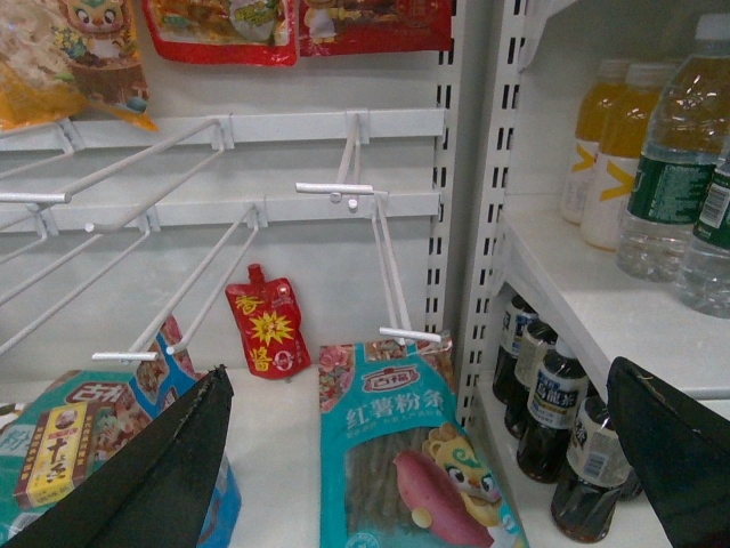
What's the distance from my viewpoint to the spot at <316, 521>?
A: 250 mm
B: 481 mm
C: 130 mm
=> B: 481 mm
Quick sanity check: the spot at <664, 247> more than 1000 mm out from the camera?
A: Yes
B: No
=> B: No
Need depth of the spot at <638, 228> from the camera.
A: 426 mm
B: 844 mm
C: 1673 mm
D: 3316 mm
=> A: 426 mm
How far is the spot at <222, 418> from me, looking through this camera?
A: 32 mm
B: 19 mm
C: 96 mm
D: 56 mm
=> C: 96 mm
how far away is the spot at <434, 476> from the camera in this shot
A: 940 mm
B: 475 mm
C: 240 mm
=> B: 475 mm
